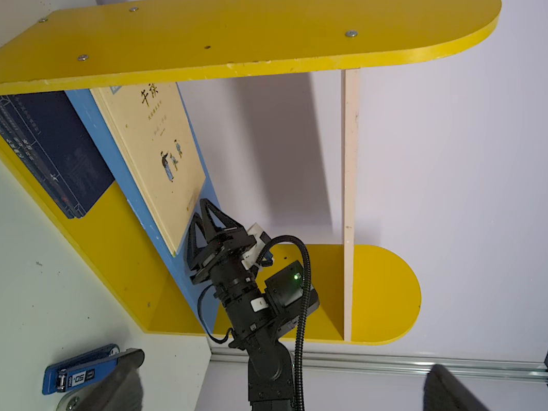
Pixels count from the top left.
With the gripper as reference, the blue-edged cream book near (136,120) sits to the left.
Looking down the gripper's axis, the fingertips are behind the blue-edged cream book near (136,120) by 14 in.
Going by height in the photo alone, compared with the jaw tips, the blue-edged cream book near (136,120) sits higher.
